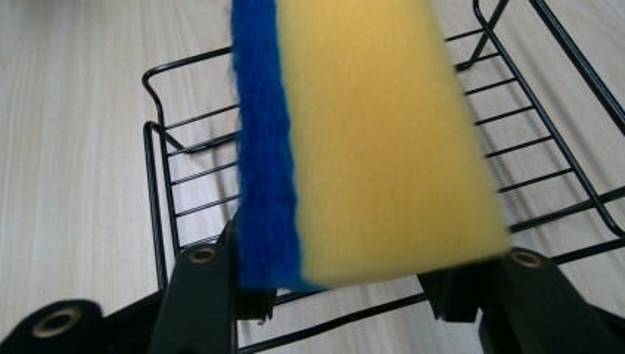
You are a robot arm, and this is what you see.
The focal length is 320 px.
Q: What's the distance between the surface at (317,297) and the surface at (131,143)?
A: 17 cm.
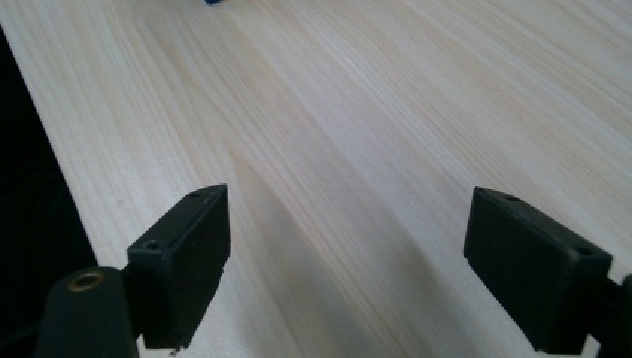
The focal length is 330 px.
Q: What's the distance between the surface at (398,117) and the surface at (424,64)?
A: 3 cm.
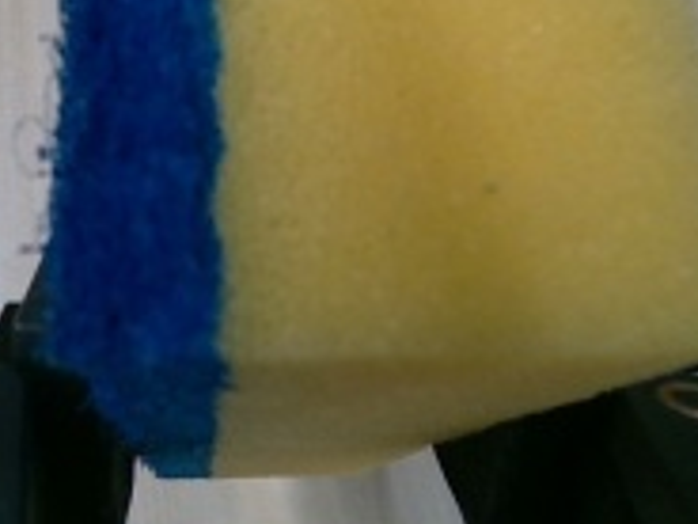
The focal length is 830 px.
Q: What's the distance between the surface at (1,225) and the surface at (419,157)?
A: 18 cm.
